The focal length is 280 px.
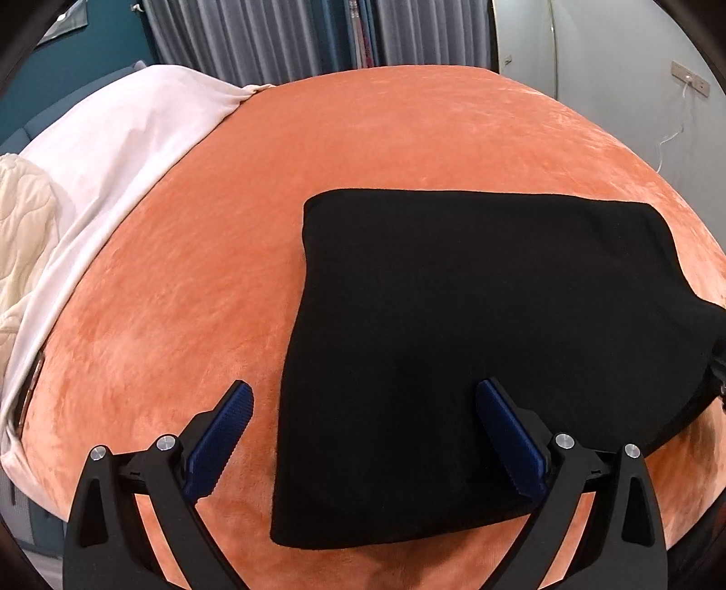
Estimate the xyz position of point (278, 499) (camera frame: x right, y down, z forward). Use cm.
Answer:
(-3.8, 8.6, 9.7)

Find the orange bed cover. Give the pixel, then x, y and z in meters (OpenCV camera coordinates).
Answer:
(190, 291), at (-0.157, -0.011, 0.219)

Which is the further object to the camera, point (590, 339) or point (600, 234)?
point (600, 234)

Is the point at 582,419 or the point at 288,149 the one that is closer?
the point at 582,419

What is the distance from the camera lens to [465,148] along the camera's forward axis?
1.023 feet

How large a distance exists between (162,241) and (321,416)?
326 mm

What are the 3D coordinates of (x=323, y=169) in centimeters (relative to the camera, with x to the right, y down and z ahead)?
(-5.0, -16.5, 31.5)

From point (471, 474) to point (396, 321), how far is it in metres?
0.079

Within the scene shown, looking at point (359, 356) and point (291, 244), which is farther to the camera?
point (291, 244)

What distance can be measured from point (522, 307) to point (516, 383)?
0.139ft

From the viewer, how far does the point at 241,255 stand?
0.236 m

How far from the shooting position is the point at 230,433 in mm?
92

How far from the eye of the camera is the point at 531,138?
33.0cm

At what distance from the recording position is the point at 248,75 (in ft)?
4.193

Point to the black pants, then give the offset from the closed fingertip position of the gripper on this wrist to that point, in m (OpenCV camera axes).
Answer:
(476, 327), offset (0.055, -0.023, -0.002)

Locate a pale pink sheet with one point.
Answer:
(131, 131)

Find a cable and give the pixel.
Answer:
(683, 110)

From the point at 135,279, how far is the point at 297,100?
0.725m

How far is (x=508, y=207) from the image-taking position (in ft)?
0.575

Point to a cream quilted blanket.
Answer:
(22, 236)

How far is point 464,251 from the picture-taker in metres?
0.155

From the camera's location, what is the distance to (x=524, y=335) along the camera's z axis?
0.121 meters
